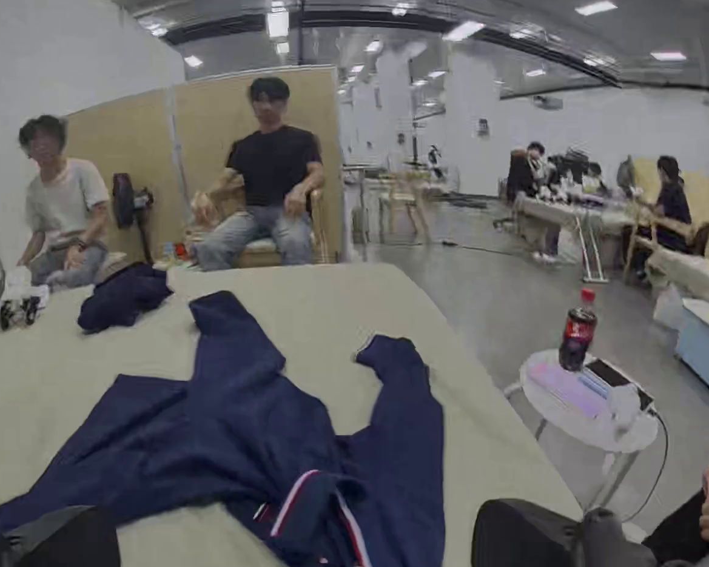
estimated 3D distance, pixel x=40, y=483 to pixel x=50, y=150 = 62.1 inches
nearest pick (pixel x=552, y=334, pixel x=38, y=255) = Pixel x=38, y=255
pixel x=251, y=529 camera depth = 10.9 inches
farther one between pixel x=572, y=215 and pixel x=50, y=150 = Pixel x=572, y=215
